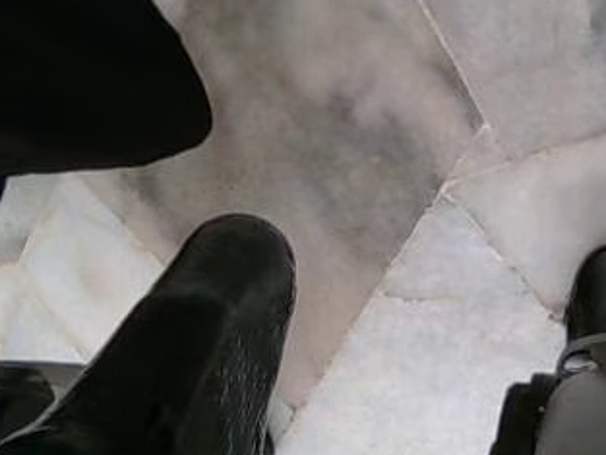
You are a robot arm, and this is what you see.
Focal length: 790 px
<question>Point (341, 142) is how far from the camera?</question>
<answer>~65.9 cm.</answer>
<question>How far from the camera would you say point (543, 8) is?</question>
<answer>~58.9 cm.</answer>
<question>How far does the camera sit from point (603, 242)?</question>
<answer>~58.9 cm.</answer>
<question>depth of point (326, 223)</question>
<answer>~67.0 cm.</answer>
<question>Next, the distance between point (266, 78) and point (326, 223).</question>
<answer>~13.7 cm.</answer>
